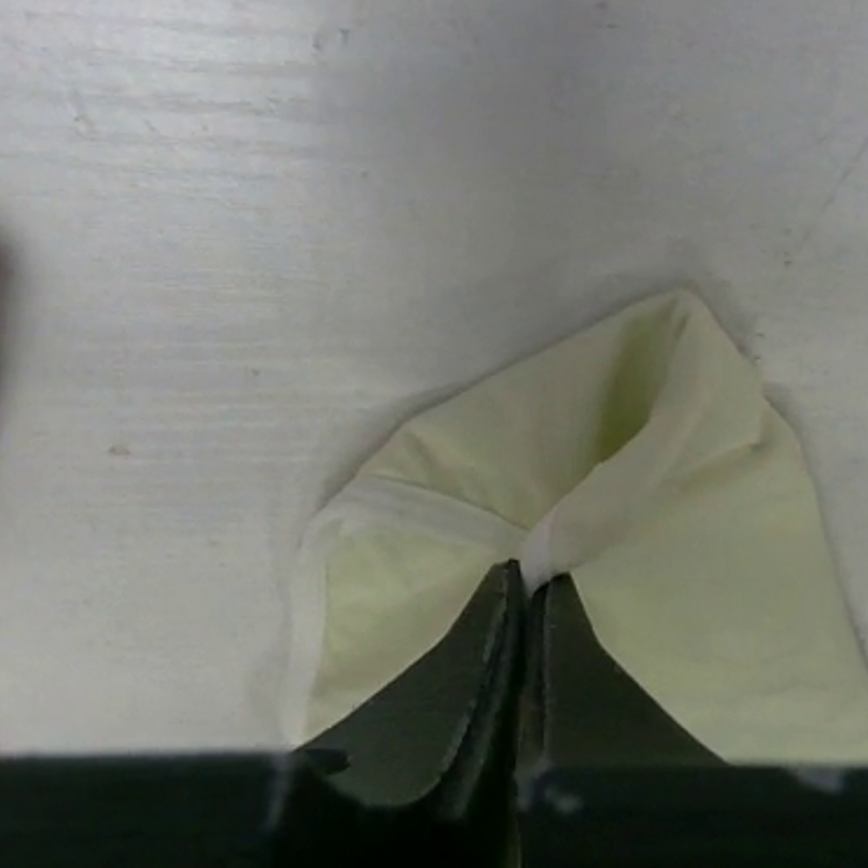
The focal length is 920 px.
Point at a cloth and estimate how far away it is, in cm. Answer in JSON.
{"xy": [624, 460], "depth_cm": 16.8}
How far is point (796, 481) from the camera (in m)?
0.184
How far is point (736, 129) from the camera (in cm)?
13.6
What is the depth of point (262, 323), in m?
0.151
